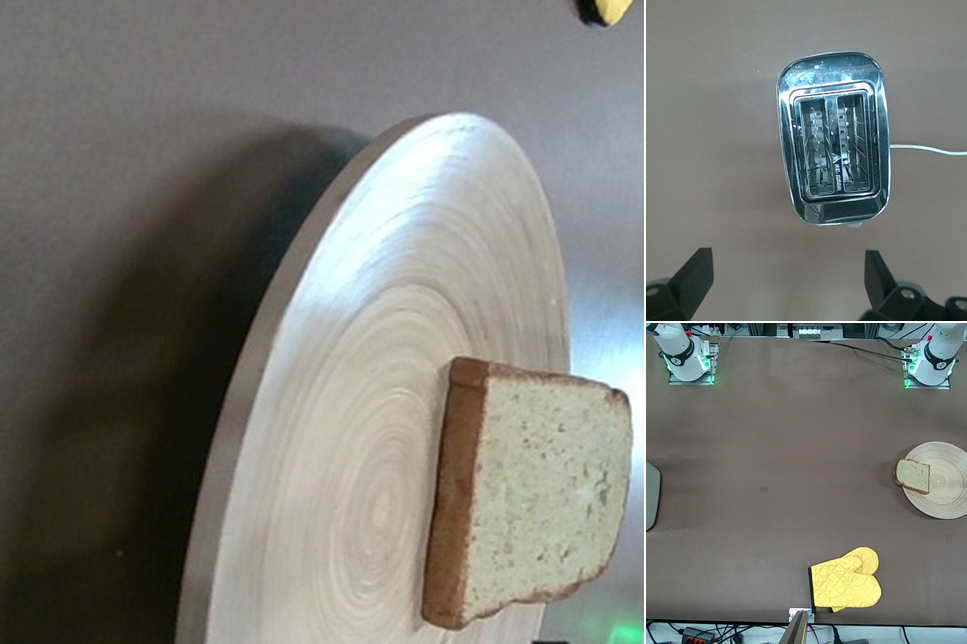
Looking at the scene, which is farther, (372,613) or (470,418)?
(470,418)

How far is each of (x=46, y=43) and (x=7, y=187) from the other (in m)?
0.032

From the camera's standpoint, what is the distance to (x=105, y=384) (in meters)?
0.200

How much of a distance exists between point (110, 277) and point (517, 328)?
0.237m

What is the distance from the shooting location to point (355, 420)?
28.5 cm

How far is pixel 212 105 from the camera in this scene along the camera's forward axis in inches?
8.79

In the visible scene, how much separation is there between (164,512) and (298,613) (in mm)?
67

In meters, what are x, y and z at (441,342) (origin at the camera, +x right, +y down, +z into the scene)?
(0.050, 0.009, 0.337)

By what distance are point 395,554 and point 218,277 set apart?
0.510 ft

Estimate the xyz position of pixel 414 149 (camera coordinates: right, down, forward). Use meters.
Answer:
(0.028, -0.053, 0.251)

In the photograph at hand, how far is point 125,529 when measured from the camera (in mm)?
209

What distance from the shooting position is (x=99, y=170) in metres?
0.191

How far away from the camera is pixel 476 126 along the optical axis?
279 mm

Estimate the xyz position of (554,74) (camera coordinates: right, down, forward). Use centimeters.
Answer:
(13.9, -14.7, 48.4)

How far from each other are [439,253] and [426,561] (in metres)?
0.139

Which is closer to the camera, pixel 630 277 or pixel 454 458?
pixel 454 458

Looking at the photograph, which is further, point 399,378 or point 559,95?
point 559,95

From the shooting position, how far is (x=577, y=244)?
570mm

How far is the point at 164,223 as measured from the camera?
0.695 feet

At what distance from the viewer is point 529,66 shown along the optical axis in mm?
445

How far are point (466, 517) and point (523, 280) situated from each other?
4.43 inches

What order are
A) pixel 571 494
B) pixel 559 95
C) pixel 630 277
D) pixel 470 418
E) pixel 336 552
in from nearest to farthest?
pixel 336 552
pixel 470 418
pixel 571 494
pixel 559 95
pixel 630 277

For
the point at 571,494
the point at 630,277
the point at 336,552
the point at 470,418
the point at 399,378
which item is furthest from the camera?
the point at 630,277
